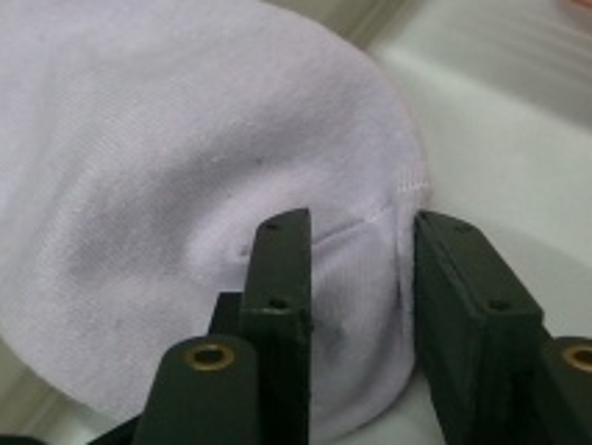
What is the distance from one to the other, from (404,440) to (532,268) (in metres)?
0.04

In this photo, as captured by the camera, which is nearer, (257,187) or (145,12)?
(257,187)

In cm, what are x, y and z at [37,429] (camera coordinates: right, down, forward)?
(-4.5, 3.6, 10.6)

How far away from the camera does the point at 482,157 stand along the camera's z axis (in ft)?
0.40

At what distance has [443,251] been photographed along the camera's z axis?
85mm

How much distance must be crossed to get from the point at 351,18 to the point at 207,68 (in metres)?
0.05

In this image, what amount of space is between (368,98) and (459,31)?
4.9 centimetres

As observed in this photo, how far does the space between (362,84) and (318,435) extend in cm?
5.8

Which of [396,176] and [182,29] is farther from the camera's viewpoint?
[182,29]

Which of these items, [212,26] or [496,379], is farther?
[212,26]

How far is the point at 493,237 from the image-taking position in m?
0.12

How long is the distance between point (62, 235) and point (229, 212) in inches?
1.08

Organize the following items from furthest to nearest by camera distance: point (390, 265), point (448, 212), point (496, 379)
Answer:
point (448, 212), point (390, 265), point (496, 379)

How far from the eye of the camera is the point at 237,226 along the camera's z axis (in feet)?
0.33

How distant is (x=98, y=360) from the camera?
9.7cm

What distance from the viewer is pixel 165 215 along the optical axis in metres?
0.10

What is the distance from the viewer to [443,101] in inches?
5.16

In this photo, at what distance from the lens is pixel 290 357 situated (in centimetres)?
7.1

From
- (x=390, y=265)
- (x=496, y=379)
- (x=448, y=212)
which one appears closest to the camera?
(x=496, y=379)

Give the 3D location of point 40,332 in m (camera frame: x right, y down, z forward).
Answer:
(-0.041, 0.018, 0.098)

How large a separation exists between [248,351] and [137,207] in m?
0.04

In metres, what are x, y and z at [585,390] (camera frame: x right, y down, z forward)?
(0.030, 0.017, 0.061)

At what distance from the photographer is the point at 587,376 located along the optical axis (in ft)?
0.21
